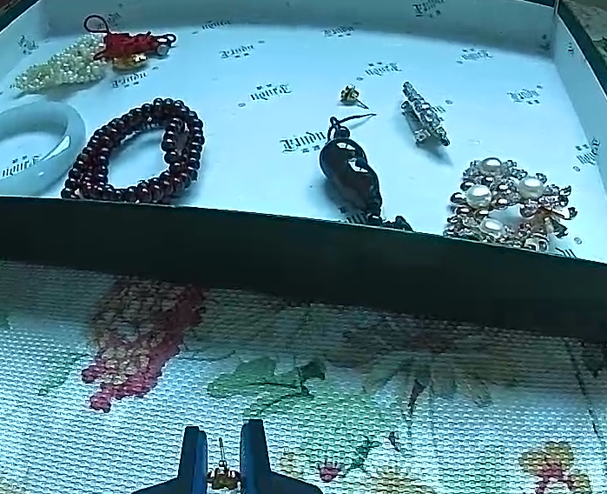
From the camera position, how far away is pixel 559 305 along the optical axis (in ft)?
0.466

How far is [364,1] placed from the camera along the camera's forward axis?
28.8 centimetres

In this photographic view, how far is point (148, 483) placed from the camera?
125 millimetres

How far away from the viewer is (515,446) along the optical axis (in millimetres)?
131

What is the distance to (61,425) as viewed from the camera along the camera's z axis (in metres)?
0.135

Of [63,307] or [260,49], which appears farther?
[260,49]

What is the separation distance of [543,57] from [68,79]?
26.3 centimetres

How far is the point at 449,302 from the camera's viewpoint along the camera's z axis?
15.2cm

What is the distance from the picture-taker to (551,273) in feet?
0.435

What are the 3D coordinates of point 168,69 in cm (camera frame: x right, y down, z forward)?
(-6.8, -9.5, 26.5)

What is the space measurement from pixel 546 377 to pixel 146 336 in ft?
0.404

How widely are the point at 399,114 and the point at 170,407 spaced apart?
0.159 metres

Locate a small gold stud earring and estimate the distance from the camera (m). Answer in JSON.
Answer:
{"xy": [223, 477], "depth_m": 0.126}

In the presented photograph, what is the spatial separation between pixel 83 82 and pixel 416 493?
0.249 m

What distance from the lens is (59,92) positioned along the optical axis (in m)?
0.259

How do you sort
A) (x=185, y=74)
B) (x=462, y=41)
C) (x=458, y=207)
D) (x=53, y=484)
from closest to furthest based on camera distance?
(x=53, y=484)
(x=458, y=207)
(x=185, y=74)
(x=462, y=41)

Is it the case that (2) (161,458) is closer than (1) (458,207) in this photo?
Yes

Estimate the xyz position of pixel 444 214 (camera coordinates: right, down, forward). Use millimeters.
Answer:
(51, -12, 187)
